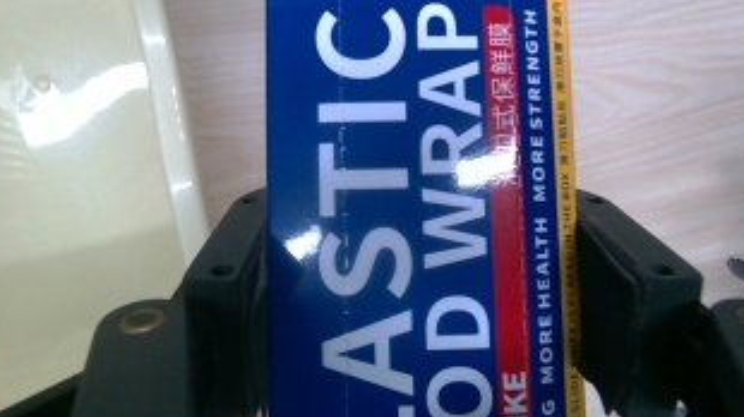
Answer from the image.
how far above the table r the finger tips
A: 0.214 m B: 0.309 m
A
